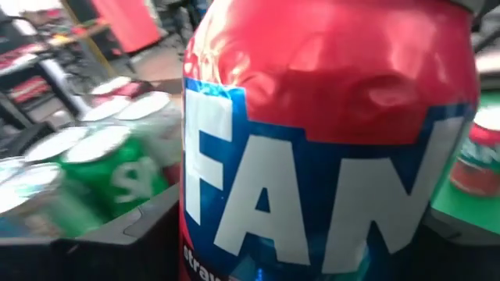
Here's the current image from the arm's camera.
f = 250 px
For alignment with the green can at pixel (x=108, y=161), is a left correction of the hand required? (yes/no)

Yes.

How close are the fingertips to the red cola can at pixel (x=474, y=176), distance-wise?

About 38.2 centimeters.

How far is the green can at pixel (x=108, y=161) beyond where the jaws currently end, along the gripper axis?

About 9.7 centimeters.

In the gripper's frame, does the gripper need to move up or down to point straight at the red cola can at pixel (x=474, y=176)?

Down.

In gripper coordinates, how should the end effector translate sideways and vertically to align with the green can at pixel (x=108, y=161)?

13.2 centimeters left, 3.2 centimeters down.

